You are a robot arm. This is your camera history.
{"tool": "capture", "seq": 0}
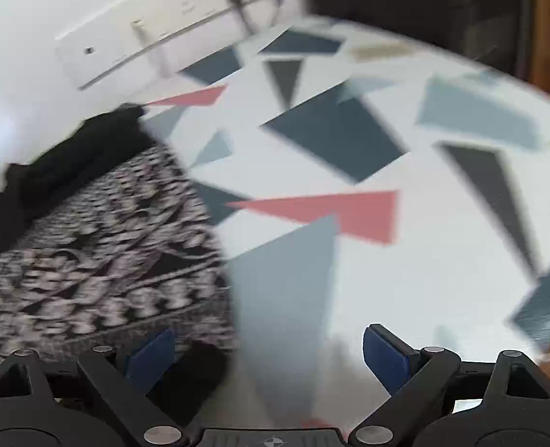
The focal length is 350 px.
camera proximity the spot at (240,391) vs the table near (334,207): spot at (240,391)
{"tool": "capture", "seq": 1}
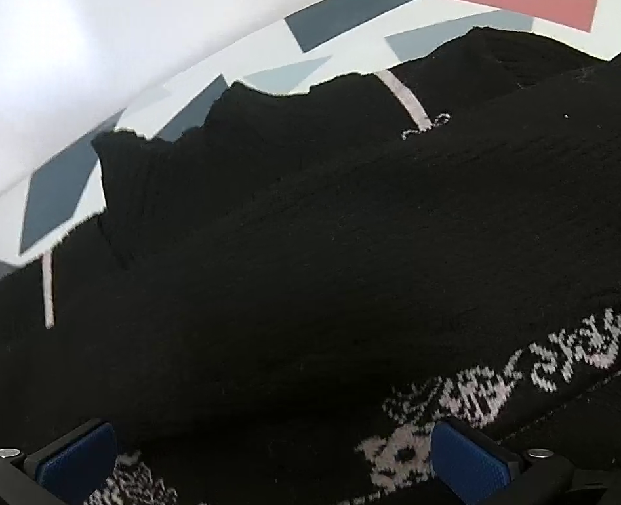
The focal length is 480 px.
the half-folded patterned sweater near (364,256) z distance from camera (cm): 20.3
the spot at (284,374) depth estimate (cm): 18.7
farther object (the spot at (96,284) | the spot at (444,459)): spot at (96,284)
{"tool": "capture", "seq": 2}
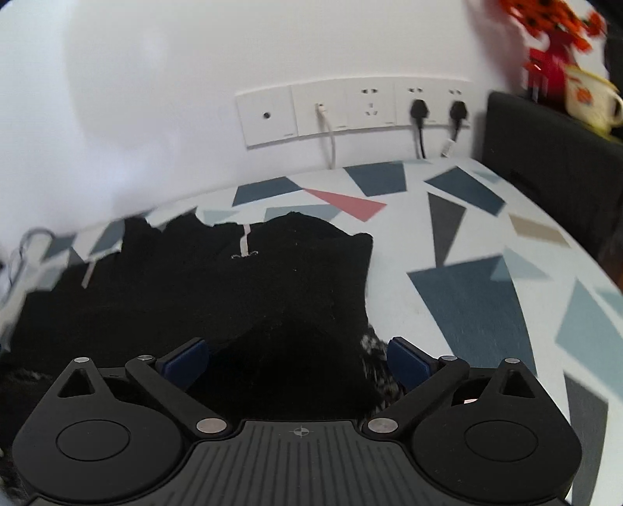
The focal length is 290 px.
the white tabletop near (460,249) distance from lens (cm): 28.4
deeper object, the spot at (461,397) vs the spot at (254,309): spot at (254,309)
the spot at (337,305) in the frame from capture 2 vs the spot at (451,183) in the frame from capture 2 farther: spot at (451,183) in the frame from capture 2
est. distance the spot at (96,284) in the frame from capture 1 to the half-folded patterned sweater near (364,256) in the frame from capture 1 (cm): 16.2
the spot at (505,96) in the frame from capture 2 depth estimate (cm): 34.3
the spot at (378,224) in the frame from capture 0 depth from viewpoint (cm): 26.2
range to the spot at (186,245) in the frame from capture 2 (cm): 34.7
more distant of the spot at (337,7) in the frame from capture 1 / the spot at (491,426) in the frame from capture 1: spot at (337,7) in the frame from capture 1
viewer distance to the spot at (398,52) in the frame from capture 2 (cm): 36.9
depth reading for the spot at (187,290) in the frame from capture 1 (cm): 23.3
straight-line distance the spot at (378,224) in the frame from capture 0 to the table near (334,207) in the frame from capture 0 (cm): 3.9
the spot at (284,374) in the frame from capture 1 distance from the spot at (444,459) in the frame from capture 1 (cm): 8.4
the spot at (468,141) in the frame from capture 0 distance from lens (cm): 29.6
